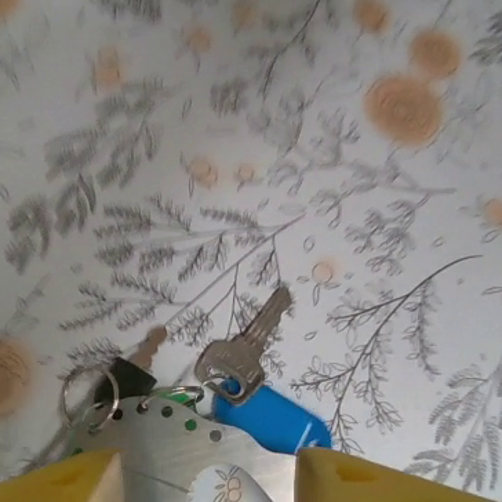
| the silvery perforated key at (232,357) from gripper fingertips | 12.1 centimetres. |
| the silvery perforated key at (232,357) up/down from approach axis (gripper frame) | Down: 5.1 centimetres. |
